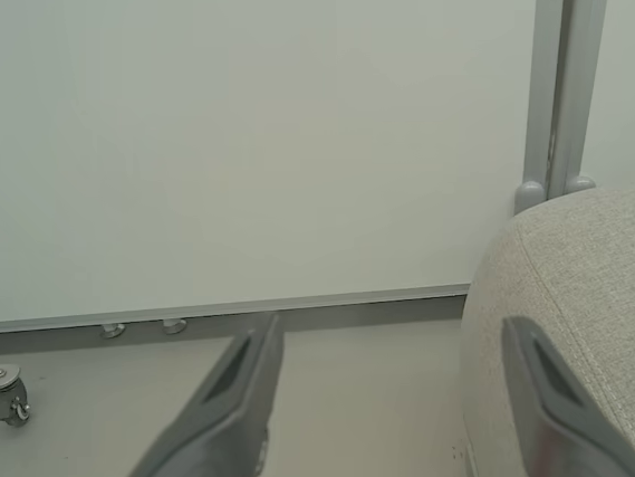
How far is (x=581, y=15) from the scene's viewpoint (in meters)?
0.650

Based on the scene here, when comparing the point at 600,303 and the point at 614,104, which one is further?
the point at 614,104

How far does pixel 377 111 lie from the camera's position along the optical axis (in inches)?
28.24

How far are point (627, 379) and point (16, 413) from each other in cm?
81.1

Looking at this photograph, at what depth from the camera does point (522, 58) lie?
0.675 m

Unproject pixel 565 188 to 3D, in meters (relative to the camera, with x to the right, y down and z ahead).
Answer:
(0.342, -0.071, 0.738)

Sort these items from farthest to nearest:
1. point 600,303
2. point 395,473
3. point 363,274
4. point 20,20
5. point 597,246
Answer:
point 363,274 → point 20,20 → point 395,473 → point 597,246 → point 600,303

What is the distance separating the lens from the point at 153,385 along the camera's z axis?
0.840m

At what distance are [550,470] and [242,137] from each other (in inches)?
27.74

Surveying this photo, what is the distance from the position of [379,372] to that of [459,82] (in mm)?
411

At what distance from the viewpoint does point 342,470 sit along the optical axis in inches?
25.23

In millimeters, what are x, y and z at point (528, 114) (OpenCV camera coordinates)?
(270, -158, 702)

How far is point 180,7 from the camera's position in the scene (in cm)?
68.7

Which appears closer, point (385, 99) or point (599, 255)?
point (599, 255)

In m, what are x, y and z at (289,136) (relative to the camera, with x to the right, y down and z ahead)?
(-0.034, -0.129, 0.741)

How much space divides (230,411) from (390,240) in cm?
72.3

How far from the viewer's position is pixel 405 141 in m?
0.730

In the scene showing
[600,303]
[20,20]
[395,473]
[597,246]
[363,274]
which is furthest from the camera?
[363,274]

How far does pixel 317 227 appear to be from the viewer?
2.610ft

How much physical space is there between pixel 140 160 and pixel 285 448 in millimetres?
427

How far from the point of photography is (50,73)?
730 mm

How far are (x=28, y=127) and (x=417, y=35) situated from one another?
0.507 m
